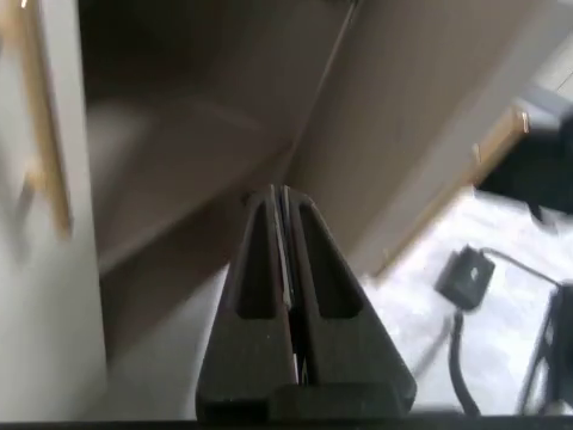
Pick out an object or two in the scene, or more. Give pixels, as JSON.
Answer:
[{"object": "shelf", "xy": [179, 227]}]

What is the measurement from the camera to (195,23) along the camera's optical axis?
0.576 m

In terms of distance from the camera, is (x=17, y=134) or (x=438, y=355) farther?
(x=438, y=355)

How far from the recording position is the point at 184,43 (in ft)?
1.989

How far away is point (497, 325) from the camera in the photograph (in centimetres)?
106.5

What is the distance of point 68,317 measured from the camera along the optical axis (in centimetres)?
34.3

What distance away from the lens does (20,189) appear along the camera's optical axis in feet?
0.662

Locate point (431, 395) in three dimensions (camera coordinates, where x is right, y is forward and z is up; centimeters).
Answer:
(31.5, 87.1, -39.6)

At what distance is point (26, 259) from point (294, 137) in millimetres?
403

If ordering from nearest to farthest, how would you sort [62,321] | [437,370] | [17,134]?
[17,134]
[62,321]
[437,370]

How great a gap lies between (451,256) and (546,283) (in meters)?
0.316

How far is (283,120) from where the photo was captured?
56.6cm

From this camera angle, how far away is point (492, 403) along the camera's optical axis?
0.906 m

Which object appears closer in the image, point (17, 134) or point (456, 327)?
point (17, 134)

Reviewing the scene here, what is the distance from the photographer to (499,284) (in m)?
1.165

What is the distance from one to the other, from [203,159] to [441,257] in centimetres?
89.0

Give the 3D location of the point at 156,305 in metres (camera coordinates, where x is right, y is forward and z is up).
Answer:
(-0.214, 0.622, -0.149)

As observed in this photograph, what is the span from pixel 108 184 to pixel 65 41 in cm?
27.0
